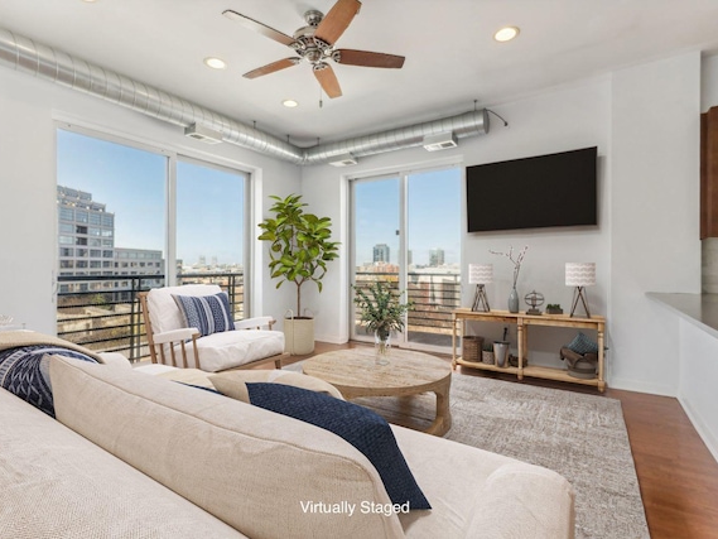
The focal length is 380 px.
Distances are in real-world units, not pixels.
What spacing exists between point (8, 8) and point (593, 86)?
4740 mm

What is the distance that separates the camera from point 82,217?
344 cm

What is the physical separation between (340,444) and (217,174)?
4.82 meters

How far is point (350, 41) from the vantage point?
2.93 meters

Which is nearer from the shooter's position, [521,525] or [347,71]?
[521,525]

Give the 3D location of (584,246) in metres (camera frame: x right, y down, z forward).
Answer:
(2.23, -0.23, 3.78)

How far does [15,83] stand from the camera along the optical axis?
9.65 feet

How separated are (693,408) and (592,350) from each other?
32.1 inches

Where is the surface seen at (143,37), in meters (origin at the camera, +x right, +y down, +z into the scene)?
(-1.62, -1.75, 2.84)

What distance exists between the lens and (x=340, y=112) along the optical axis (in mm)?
4349

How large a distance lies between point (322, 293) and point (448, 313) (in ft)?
6.12

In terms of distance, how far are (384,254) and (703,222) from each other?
328 centimetres

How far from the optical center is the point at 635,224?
11.2 feet

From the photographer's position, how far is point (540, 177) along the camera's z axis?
12.7ft

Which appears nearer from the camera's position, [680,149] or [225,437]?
[225,437]

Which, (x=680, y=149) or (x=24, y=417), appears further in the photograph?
(x=680, y=149)

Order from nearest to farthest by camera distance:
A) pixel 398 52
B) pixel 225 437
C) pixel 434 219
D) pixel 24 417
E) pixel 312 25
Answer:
pixel 225 437
pixel 24 417
pixel 312 25
pixel 398 52
pixel 434 219

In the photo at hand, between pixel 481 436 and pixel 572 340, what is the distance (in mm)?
1937

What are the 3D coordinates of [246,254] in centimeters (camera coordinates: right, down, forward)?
(-154, -21, 518)

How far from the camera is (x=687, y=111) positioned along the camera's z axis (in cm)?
323

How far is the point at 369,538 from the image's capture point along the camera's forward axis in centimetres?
54

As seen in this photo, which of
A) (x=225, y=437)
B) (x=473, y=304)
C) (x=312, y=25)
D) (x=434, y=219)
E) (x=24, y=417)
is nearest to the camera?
(x=225, y=437)

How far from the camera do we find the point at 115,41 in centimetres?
287
